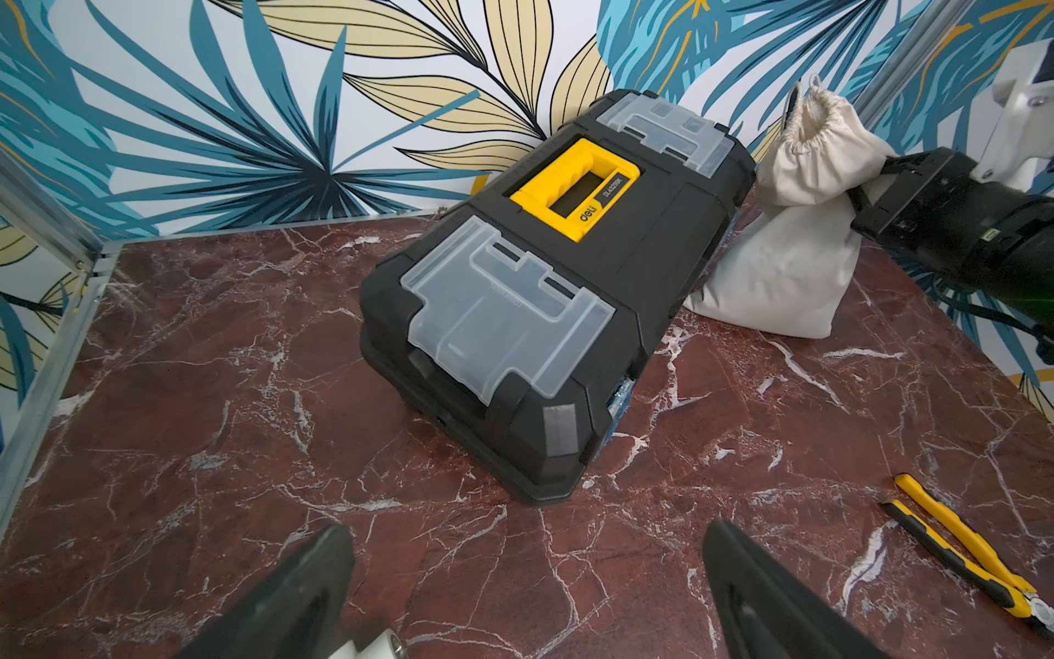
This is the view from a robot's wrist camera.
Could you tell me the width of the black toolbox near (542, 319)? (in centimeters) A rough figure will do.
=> Something like 18 cm.
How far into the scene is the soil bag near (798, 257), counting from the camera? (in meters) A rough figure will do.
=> 0.39 m from the camera.
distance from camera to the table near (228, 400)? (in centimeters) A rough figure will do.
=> The depth is 38 cm.
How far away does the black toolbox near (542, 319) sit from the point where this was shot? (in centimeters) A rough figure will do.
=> I'd estimate 24 cm.
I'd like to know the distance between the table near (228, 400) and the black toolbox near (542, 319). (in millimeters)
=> I'd say 352 mm.
